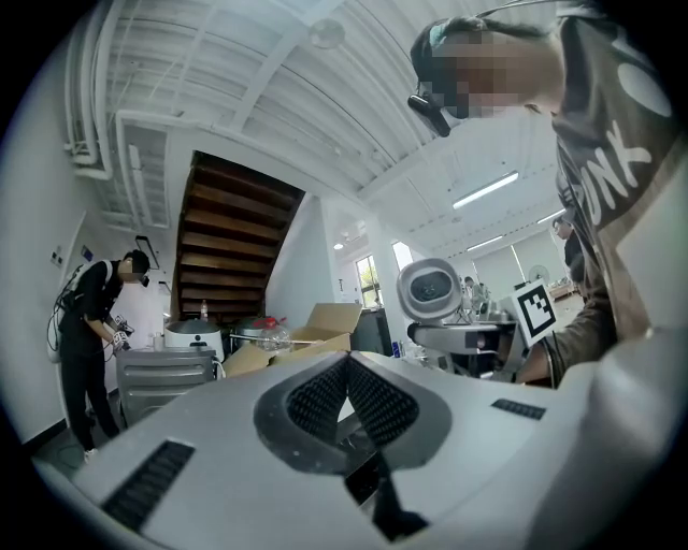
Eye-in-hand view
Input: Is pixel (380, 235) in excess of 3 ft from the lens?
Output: yes
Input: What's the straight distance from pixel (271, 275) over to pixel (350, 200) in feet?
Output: 5.7 ft
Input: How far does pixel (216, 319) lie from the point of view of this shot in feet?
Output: 7.1 ft
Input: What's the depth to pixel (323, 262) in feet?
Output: 5.6 ft
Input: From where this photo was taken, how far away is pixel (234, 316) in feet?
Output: 8.1 ft
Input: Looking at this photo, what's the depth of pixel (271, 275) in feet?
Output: 8.5 ft
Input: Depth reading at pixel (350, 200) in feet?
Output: 6.6 ft
